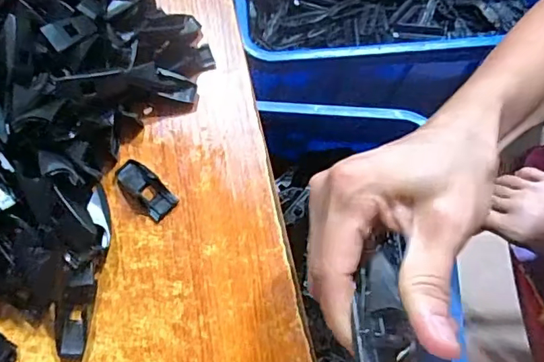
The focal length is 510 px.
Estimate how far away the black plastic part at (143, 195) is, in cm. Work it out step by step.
Edges: (121, 165), (167, 215)
True size ≈ 4.2 cm
Size in pixels = √((167 - 121)² + (215 - 165)²) = 68 px
Distance = focal length · true size / size in pixels = 510 · 4.2 / 68 = 31.5 cm
